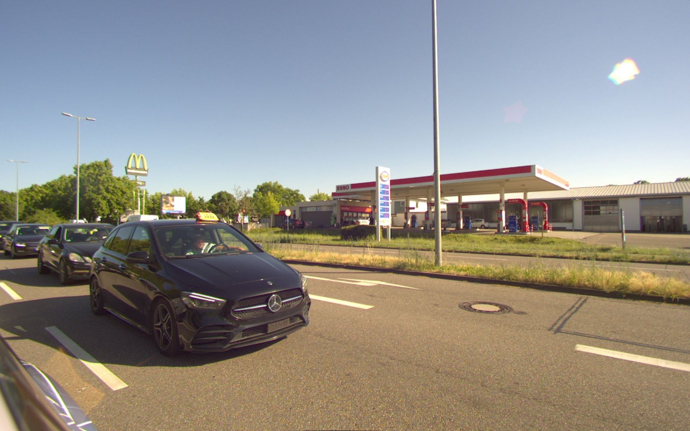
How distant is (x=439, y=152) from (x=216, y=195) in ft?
226

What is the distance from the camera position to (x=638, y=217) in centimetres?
4419

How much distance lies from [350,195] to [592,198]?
31690 millimetres

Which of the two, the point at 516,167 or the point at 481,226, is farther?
the point at 481,226

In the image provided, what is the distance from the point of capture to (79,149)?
1188 inches

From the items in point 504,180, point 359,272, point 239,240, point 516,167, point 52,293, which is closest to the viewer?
point 239,240

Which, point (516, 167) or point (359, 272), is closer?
point (359, 272)

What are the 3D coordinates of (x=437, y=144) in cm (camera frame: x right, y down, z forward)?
(268, -185, 982)

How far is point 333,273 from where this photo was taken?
33.1 ft

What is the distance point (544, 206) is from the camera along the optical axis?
41030mm

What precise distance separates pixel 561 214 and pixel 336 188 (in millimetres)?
31406

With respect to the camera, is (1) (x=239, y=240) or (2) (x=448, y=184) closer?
(1) (x=239, y=240)

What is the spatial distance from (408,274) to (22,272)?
1193 cm

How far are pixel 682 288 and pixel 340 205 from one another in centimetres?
4919

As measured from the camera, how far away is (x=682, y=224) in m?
42.1

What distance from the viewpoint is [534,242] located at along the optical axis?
27.1 m

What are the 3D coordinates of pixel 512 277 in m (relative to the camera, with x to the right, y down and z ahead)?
(3.92, 1.38, 8.15)

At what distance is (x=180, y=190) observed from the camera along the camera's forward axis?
71.5 meters

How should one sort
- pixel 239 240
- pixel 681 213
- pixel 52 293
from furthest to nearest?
pixel 681 213 → pixel 52 293 → pixel 239 240

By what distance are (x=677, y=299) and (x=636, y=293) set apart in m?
0.54

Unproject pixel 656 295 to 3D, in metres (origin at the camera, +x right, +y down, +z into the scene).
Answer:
(5.64, 1.39, 6.38)

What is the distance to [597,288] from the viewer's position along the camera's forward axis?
274 inches

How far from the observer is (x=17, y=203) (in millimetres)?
50891
